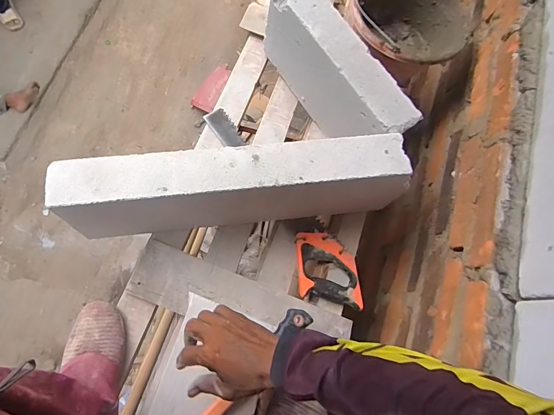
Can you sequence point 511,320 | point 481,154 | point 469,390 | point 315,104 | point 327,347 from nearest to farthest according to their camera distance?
point 469,390 → point 327,347 → point 511,320 → point 481,154 → point 315,104

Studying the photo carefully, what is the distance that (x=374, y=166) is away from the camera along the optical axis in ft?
1.924

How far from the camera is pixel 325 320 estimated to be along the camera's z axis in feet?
2.296

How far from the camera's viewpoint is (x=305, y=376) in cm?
38.0

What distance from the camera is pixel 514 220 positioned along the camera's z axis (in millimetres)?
590

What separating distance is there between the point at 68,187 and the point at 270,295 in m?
0.409

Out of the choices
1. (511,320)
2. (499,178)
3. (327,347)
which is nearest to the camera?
(327,347)

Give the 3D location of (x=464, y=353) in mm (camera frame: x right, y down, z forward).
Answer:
(261, 206, 565)

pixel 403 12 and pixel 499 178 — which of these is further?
pixel 403 12

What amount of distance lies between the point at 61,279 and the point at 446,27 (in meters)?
2.226

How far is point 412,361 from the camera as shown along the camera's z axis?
0.348 m

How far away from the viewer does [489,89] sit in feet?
2.443

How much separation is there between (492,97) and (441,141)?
0.162 metres

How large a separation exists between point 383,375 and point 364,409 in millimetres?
36

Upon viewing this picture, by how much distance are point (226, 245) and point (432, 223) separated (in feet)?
1.404

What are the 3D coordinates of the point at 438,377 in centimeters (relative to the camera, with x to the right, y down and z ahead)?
(12.9, 13.8, 32.3)

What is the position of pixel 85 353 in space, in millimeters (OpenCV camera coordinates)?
(-318, 241, 566)

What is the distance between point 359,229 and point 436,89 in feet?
1.721

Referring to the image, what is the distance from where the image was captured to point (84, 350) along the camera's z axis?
57.3 cm

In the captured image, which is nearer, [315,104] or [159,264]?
[159,264]

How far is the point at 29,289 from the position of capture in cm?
198.2

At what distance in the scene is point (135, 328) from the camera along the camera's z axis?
2.076 ft

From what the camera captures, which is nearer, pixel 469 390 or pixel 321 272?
pixel 469 390
